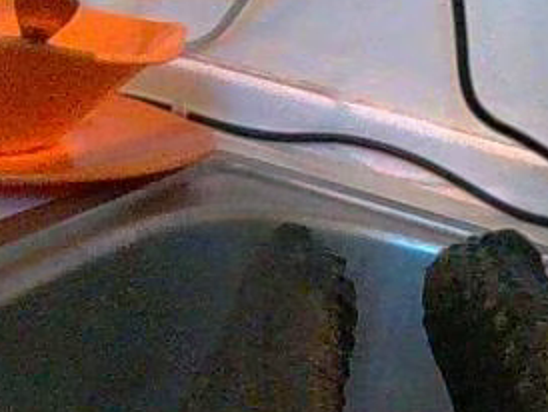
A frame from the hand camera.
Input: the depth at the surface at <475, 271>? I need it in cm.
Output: The surface at <475, 271> sits about 8.8 cm away.
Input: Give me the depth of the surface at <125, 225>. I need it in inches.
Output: 13.0 in, roughly.
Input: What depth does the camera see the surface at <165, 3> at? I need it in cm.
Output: Its depth is about 50.4 cm.
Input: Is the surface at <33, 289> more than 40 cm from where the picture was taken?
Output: no
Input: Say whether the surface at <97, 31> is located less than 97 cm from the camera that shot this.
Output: yes
